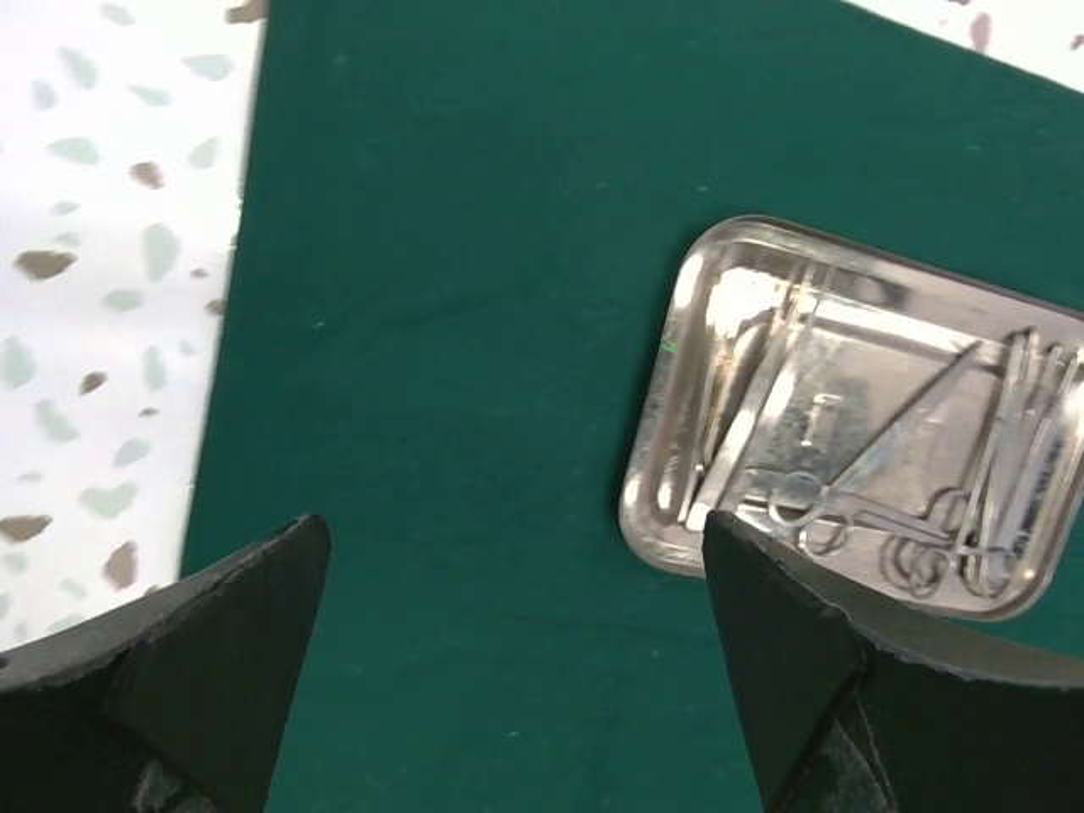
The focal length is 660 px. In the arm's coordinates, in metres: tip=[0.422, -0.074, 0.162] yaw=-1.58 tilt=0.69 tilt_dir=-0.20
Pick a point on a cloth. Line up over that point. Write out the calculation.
Cloth: at (458, 339)
Where the gripper would land: (478, 414)
Offset right in the image: about -0.008 m
Offset up in the image: about 0.032 m
Image right, in the arm's axes = (cos(yaw), sin(yaw)) = (cos(-1.58), sin(-1.58)) = (-0.009, -1.000)
Image up, in the arm's axes = (-sin(yaw), cos(yaw)) = (1.000, -0.009)
Move = offset right * image right + offset up * image up = -0.008 * (-0.009, -1.000) + 0.032 * (1.000, -0.009) = (0.032, 0.008) m
Target = tip + move = (0.422, -0.074) + (0.032, 0.008) = (0.454, -0.066) m
Length of the move = sqrt(0.032^2 + 0.008^2) = 0.033 m
Lined up before moving (within 0.02 m)? 0.033 >= 0.02, so no
